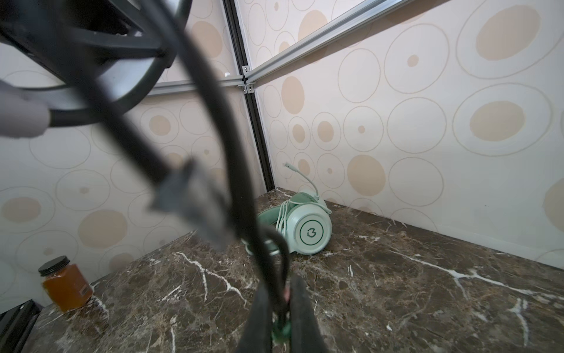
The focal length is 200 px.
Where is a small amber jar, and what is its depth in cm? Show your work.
Location: (67, 288)
Edge pixels: (49, 261), (80, 306)
Size in the image = sqrt((80 - 49)**2 + (306 - 261)**2) = 55 px
True size ~ 11.1 cm
Depth = focal length * true size / size in the image = 200 * 11.1 / 55 = 40.4 cm
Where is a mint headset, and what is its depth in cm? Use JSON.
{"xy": [300, 219], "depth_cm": 39.9}
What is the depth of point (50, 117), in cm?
9.3
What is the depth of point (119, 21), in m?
0.149
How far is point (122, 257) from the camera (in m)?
0.592
